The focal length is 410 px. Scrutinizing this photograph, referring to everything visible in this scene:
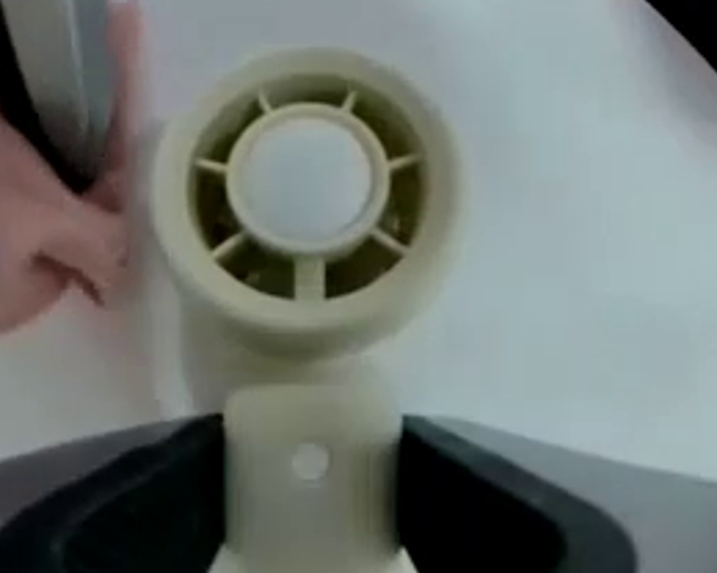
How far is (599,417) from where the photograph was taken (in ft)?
0.430

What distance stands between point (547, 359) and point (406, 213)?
74mm

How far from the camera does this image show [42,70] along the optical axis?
2.67 inches

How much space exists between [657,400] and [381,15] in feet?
0.590

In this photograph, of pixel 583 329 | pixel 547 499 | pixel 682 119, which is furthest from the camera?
pixel 682 119

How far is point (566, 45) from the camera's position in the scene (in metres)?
0.157

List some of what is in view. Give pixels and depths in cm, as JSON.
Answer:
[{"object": "cloth", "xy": [17, 249], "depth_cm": 7.5}]

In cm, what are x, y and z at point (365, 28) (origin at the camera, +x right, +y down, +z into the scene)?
(0.5, -10.1, 14.3)

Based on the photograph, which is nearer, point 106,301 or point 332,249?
point 332,249

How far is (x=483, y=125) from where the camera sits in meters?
0.143

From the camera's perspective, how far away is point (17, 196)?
0.074 metres

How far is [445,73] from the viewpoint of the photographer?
14.4 cm

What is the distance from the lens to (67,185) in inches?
3.41

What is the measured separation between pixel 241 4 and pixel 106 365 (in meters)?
0.144

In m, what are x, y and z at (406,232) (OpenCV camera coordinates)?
(0.011, -0.012, 0.093)

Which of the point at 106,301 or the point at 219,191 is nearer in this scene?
the point at 219,191

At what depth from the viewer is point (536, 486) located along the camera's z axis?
2.61 inches
